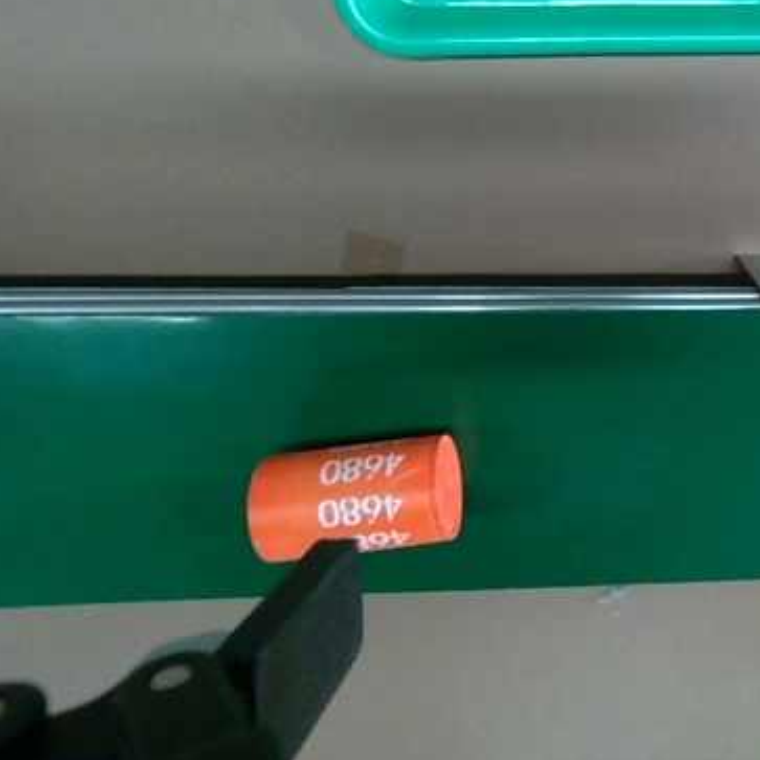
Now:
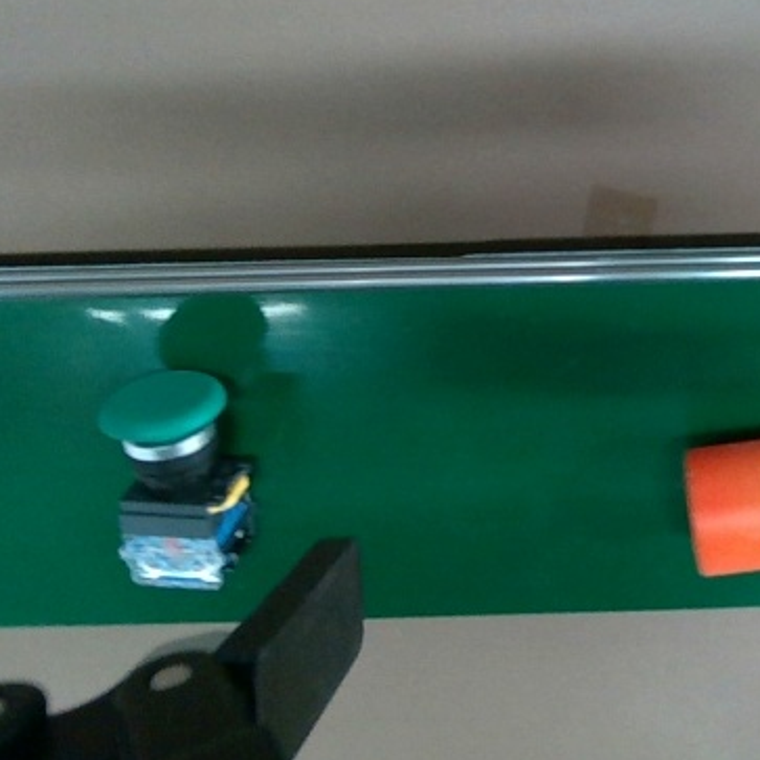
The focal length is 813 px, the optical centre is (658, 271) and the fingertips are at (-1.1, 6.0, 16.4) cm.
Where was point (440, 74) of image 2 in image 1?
[209, 133]
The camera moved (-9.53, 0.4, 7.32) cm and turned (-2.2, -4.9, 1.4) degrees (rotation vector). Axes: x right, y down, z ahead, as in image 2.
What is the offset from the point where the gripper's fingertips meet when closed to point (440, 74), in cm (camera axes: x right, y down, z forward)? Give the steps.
Same point in image 1: (209, 133)
Lens distortion: small
Without the rotation = (209, 133) rotated by (2.2, 4.9, -1.4) degrees = (290, 117)
Parallax in x = 290 - 440 = -150 px
Pixels from centre = 290 - 658 = -368 px
Depth = (focal length * move right - pixels from centre * move ahead) / parallax = (813 * (-9.53) - (-368) * 7.32) / (-150) = (-7747.89 - (-2693.76)) / (-150) = -5054.13 / (-150) = 33.7 cm
Right of the camera = (x - centre x) * depth / focal length = (440 - 658) * 33.7 / 813 = -9.0 cm
Down from the camera = (y - centre y) * depth / focal length = (74 - 271) * 33.7 / 813 = -8.2 cm
Offset = (right, down, depth) - fingertips = (-9.0, -8.2, 33.7) - (-1.1, 6.0, 16.4) = (-7.9, -14.2, 17.3) cm
Would the fingertips close on that exact spot? no
